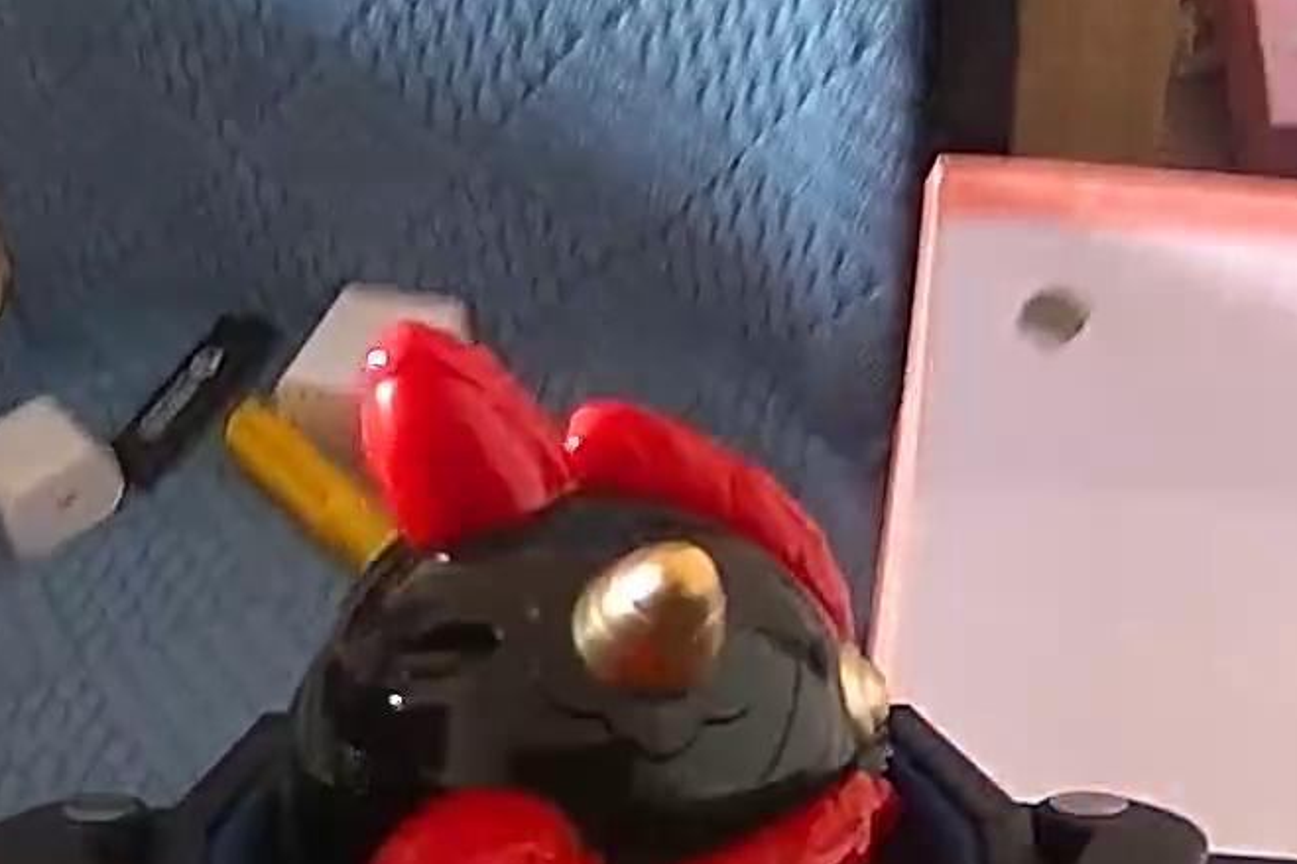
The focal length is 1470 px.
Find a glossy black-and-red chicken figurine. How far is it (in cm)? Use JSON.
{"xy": [593, 796], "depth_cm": 9.4}
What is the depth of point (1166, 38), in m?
1.008
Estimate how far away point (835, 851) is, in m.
0.098
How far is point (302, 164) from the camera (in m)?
0.495
